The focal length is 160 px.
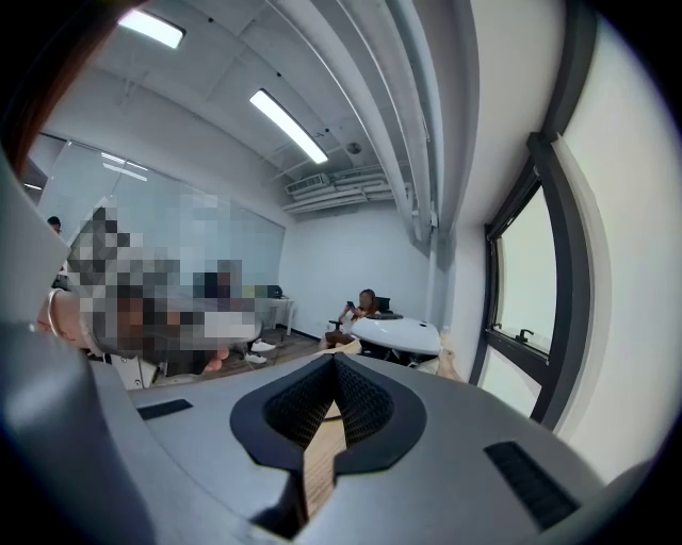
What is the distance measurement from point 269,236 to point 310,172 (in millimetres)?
1574

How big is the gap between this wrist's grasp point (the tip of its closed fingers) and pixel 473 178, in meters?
1.08

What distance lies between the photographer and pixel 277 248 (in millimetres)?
3435

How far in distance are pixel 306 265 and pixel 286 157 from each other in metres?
2.14

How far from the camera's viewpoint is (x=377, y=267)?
2604 mm

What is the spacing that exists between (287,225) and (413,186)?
8.901 feet

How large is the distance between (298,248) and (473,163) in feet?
10.57

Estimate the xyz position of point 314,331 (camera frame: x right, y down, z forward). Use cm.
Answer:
(-47.2, 111.3, 298.2)

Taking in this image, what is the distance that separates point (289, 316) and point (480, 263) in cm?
311.4

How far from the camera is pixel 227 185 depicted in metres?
2.31

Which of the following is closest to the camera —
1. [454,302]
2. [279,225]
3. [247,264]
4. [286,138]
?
[454,302]

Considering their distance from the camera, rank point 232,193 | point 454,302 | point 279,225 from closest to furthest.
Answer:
point 454,302 < point 232,193 < point 279,225

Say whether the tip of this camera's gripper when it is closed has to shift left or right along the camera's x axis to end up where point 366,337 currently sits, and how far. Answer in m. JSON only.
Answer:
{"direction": "right", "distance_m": 0.119}

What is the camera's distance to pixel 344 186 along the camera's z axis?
252.5cm

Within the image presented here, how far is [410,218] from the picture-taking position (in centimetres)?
174.3

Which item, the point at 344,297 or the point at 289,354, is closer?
the point at 289,354

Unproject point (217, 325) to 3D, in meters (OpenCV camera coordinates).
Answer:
(-0.101, 0.043, 0.112)

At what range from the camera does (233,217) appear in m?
2.55

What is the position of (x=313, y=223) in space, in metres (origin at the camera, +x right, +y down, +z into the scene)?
(-0.548, -1.090, 3.337)

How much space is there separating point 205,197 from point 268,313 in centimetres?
250.4

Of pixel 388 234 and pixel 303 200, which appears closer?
pixel 388 234

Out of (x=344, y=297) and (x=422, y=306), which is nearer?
(x=422, y=306)

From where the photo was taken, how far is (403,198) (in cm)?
135.8

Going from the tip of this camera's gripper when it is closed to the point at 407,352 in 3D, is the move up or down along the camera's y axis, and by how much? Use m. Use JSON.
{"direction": "down", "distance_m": 0.277}

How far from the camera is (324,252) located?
310.3 centimetres

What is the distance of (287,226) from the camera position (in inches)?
139.10

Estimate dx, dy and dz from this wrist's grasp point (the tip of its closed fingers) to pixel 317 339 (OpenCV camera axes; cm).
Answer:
(-41.7, 118.3, 280.5)
